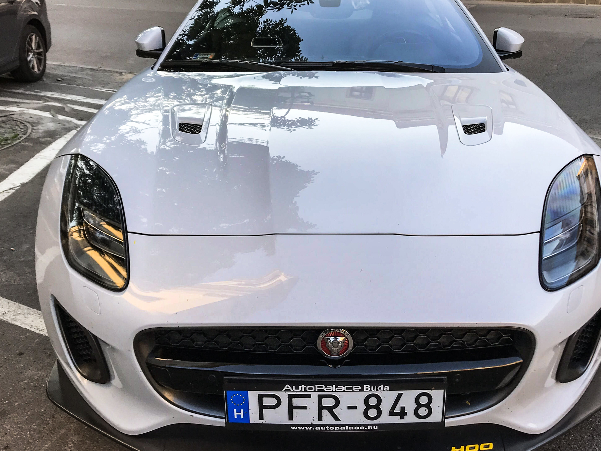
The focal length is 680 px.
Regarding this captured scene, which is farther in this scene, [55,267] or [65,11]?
[65,11]

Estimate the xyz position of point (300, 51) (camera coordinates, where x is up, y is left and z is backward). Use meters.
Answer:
(0.82, 0.00, -3.16)

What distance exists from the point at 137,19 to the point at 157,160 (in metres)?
10.7

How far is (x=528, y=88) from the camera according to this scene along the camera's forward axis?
2.91 metres

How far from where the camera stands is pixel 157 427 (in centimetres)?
195

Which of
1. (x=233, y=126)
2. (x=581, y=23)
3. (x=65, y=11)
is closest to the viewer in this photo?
(x=233, y=126)

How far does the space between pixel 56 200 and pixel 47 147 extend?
3.50 metres

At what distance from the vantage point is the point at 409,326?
1.80 metres

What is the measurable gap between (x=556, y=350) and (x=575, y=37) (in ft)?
29.4

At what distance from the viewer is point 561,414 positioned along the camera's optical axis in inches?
76.3

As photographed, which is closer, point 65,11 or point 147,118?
point 147,118

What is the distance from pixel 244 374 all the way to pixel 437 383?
52 centimetres

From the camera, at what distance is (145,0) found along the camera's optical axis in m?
15.3

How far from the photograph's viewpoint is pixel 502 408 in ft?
6.17

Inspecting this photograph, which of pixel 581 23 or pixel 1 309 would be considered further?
pixel 581 23

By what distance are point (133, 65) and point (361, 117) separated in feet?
21.7

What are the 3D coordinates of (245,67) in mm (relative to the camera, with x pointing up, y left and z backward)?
(721, 251, -3075)

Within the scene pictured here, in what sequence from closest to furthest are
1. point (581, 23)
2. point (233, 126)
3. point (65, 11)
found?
point (233, 126) → point (581, 23) → point (65, 11)

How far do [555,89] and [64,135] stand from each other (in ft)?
15.9

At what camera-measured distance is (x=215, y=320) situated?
183 centimetres

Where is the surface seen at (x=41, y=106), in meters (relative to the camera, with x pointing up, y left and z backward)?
(1.15, 2.51, -6.68)

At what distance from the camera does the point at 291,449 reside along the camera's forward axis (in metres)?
1.90

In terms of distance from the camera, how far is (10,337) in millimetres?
3038
